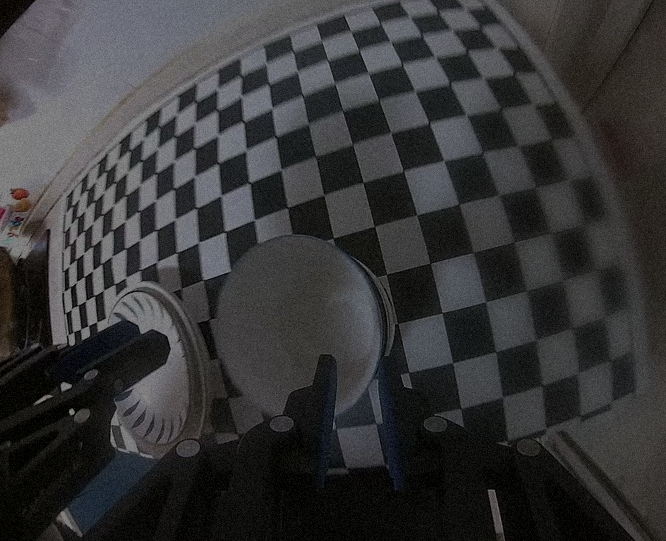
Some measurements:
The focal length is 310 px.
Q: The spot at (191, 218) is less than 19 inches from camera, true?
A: Yes.
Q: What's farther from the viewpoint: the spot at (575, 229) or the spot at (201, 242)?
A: The spot at (201, 242).
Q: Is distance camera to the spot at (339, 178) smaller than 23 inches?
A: Yes.
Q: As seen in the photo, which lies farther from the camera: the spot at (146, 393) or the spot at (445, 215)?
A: The spot at (146, 393).
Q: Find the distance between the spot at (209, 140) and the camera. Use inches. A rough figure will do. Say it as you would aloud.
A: Thirteen inches.
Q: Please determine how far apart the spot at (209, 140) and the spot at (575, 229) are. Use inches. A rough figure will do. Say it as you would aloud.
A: Sixteen inches.
